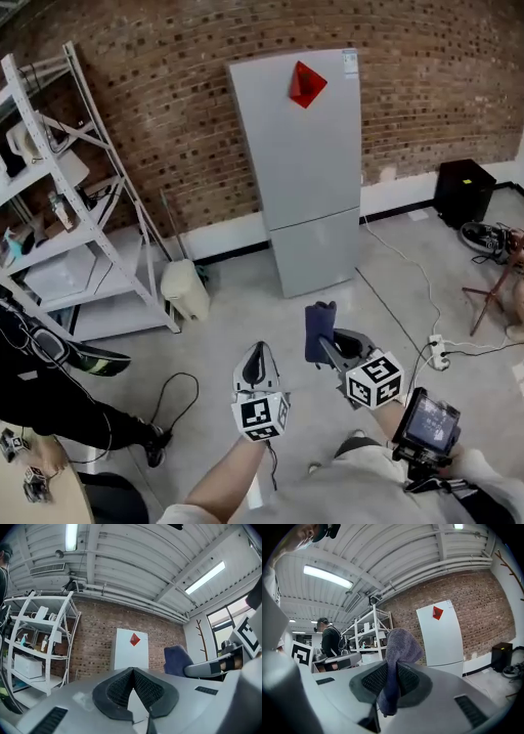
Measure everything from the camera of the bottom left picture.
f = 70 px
Depth ordering question: the fridge at pixel x=131, y=649 in front of pixel x=155, y=654 relative to the camera? Reply YES or NO.
=> YES
Length of the straight line joining pixel x=119, y=571 and the fridge at pixel x=131, y=649?
=> 1.73 m
Does pixel x=103, y=659 lie beyond 0.9 m of the camera? Reply YES or NO.
=> YES
